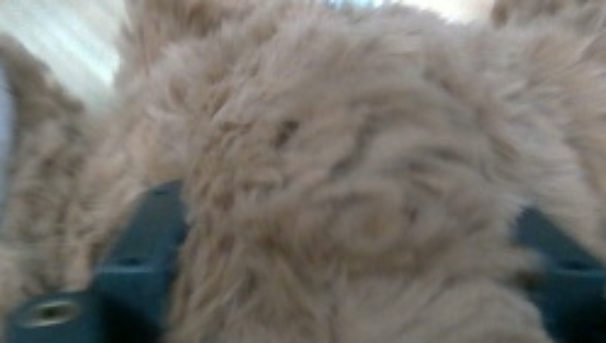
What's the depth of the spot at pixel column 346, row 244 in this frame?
0.080 m
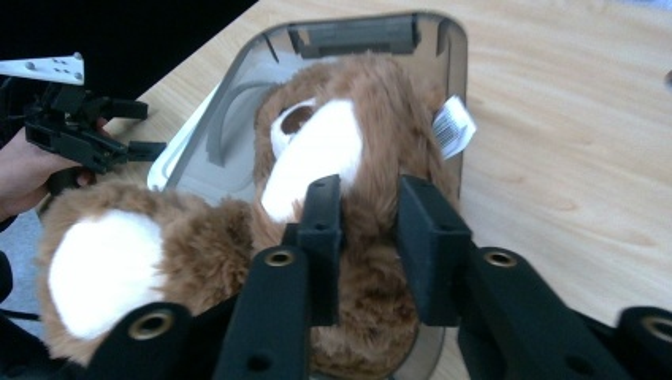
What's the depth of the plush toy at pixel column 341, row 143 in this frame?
0.126 m
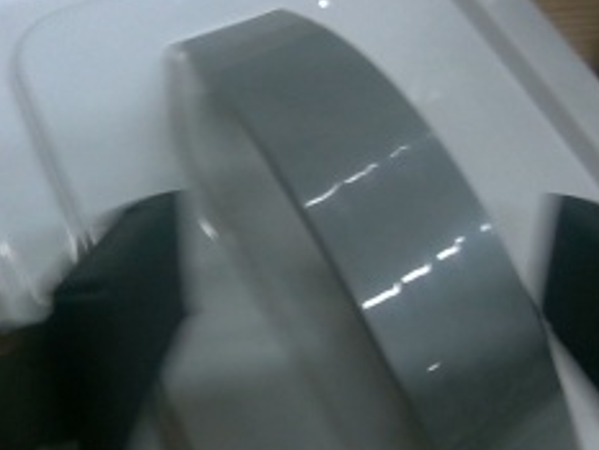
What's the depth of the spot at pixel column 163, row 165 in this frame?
0.135 m
